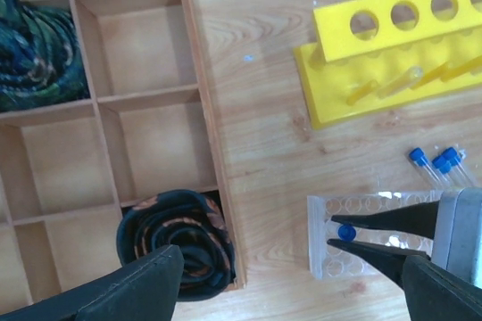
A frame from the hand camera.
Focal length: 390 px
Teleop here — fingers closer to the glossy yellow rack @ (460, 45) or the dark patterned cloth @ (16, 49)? The dark patterned cloth
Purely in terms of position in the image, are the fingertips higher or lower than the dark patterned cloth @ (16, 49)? Lower
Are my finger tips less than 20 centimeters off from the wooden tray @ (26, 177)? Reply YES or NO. NO
